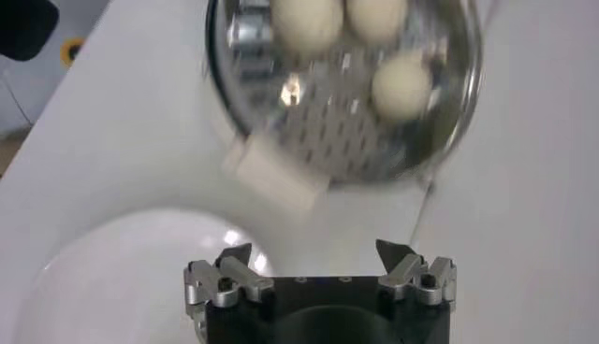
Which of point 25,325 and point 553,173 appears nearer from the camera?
point 25,325

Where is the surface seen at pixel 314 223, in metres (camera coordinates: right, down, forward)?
(0.021, 0.075, 0.504)

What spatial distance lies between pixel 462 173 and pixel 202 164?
0.456 meters

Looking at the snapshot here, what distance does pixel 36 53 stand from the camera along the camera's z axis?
2.504 ft

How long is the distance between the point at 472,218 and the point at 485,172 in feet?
0.278

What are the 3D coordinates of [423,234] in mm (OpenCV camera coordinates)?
(227, 105, 573)

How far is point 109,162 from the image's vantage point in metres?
0.392

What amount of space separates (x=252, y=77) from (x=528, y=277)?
1.408 feet

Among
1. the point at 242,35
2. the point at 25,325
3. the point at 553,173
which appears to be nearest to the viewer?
the point at 242,35

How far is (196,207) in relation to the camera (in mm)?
432

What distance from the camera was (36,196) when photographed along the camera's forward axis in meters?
0.362

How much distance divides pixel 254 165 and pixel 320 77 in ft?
0.474

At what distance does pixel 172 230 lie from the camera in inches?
15.82

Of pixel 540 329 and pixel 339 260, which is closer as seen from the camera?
pixel 540 329

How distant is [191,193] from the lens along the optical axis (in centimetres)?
43.0

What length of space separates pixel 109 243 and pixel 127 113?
0.167 m

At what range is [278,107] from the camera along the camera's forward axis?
0.325m

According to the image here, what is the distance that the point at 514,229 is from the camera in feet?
1.455

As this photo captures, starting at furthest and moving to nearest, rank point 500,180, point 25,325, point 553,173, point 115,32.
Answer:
point 500,180 > point 553,173 > point 115,32 > point 25,325

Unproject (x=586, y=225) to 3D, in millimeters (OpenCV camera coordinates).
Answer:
(351, 59, 377)

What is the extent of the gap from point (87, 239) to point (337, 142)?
1.031 feet

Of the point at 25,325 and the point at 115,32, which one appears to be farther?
the point at 115,32

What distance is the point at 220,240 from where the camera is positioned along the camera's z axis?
42.5 cm
